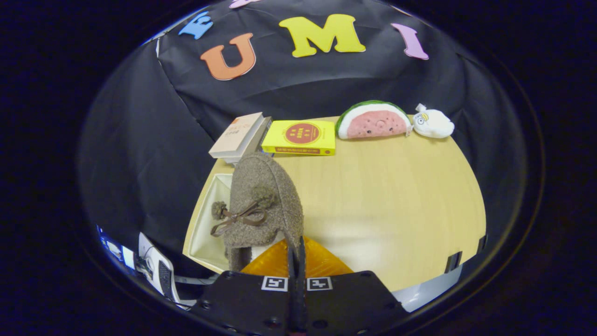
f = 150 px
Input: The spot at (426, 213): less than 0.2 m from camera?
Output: No.
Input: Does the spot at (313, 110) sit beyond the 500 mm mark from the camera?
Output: Yes.
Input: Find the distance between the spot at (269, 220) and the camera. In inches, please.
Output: Maybe 5.0 in.
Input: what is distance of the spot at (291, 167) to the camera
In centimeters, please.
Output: 54.5 cm or so.
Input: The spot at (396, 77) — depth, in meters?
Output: Estimated at 0.520 m.
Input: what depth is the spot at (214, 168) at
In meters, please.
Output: Estimated at 0.672 m.
